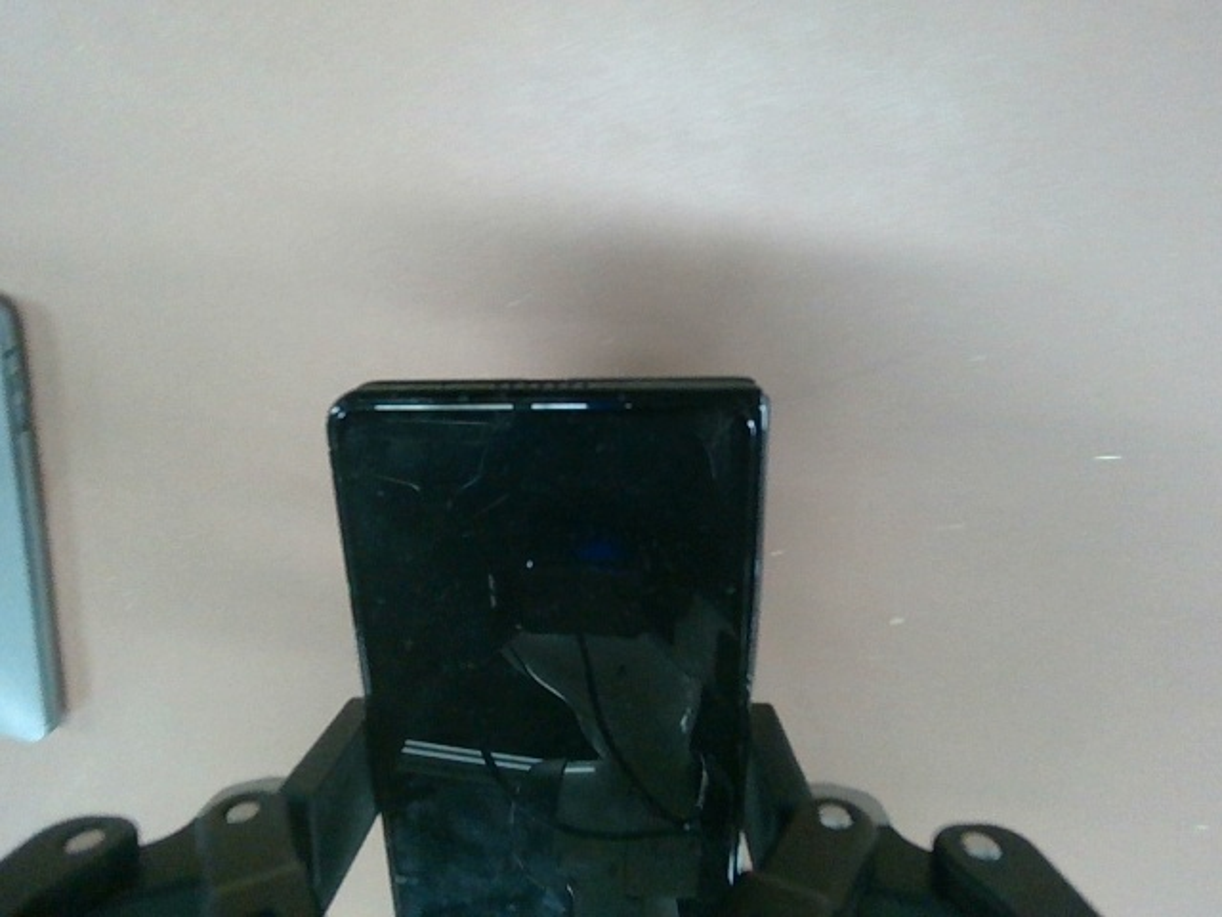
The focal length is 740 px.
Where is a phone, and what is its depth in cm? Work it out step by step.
Pixel: (554, 535)
Edges: (359, 647), (753, 647)
Span in the image = 753 - 359 = 394 px
True span: about 6.8 cm
Distance = focal length * true span / span in the image = 740 * 6.8 / 394 = 12.8 cm
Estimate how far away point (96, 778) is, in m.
0.36
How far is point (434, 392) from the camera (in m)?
0.12
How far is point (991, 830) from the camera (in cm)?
10.4
